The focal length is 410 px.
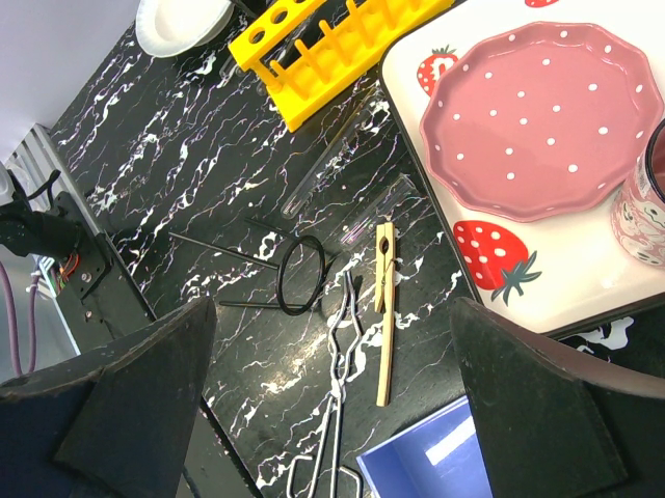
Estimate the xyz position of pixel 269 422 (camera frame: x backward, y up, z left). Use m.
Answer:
(-0.430, -0.180, 0.071)

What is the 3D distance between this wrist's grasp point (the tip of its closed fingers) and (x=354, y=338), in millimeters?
273

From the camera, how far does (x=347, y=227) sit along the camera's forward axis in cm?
44.6

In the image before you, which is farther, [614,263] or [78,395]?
[614,263]

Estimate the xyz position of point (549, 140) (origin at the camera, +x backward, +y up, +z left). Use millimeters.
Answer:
(-366, 102, -193)

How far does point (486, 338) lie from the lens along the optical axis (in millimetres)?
114

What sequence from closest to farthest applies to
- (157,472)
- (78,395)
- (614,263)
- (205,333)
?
1. (78,395)
2. (157,472)
3. (205,333)
4. (614,263)

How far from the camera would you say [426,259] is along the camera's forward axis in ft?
1.32

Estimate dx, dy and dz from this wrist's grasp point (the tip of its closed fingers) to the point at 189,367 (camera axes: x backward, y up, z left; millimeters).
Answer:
(27, -15, 42)

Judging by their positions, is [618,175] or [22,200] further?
[22,200]

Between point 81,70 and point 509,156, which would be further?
point 81,70

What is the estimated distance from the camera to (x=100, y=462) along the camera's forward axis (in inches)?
3.01

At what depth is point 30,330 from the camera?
62.8cm

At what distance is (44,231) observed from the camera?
22.16 inches

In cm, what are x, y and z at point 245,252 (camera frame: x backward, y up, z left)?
(-49.4, 0.1, 11.0)

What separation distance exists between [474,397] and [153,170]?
0.59 m

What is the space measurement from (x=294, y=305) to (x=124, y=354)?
1.121 feet

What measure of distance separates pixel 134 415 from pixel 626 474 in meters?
0.09

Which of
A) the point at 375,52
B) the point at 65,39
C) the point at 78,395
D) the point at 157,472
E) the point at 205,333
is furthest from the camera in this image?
the point at 65,39

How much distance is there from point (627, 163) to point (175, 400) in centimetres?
37.9

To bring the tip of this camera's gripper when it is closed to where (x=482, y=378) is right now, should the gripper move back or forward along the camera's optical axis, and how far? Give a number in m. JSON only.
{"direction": "back", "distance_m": 0.032}

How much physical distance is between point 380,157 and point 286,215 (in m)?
0.13

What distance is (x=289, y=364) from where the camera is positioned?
436 millimetres

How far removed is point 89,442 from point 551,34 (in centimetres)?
46.2

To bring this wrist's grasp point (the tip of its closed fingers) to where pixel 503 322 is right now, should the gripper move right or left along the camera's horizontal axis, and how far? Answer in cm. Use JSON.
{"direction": "right", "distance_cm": 4.8}

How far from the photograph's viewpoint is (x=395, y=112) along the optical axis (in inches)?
17.15

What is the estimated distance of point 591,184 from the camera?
34.2 cm
